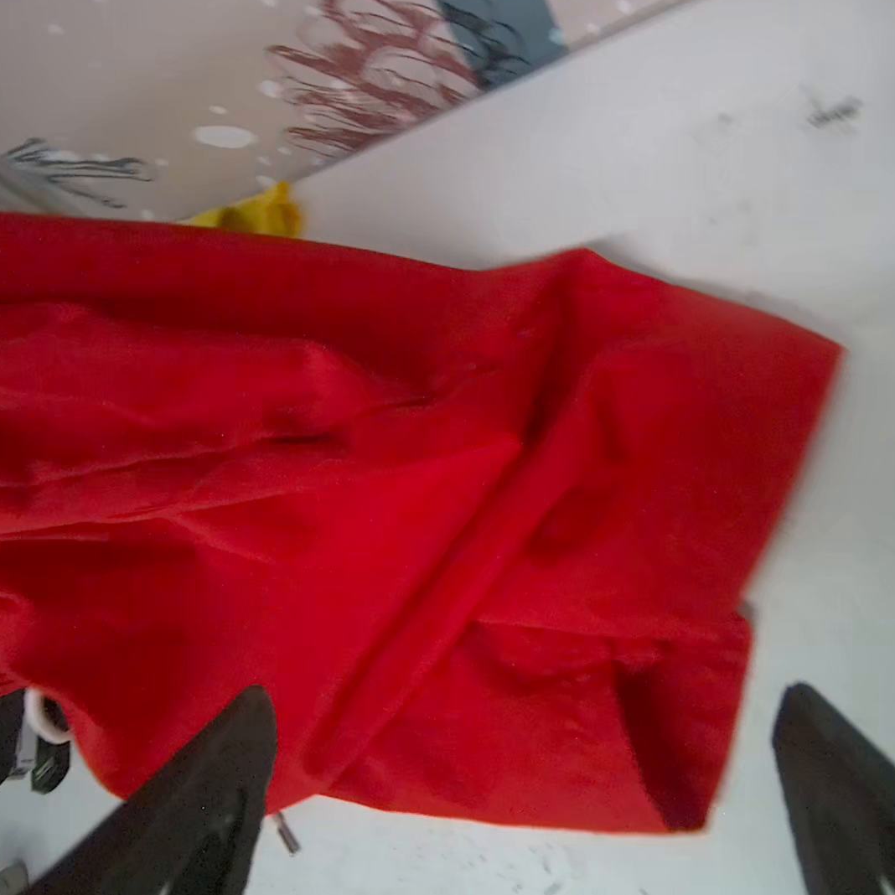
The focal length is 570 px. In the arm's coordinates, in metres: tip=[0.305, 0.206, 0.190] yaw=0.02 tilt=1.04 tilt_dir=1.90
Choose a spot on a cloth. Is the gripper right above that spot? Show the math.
Cloth: at (416, 494)
Where the gripper would land: (719, 710)
Offset right in the image ≈ -0.121 m
Offset up in the image ≈ 0.090 m
Image right, in the arm's axes = (cos(yaw), sin(yaw)) = (cos(0.02), sin(0.02)) = (1.000, 0.020)
Image up, in the arm's axes = (-sin(yaw), cos(yaw)) = (-0.020, 1.000)
Move = offset right × image right + offset up × image up = -0.121 × (1.000, 0.020) + 0.090 × (-0.020, 1.000) = (-0.123, 0.088) m
Goal = tip + move = (0.305, 0.206) + (-0.123, 0.088) = (0.182, 0.294) m
Distance to move = √((-0.123)² + 0.088²) = 0.151 m
Lined up (within 0.02 m)? 0.151 ≥ 0.02, so no
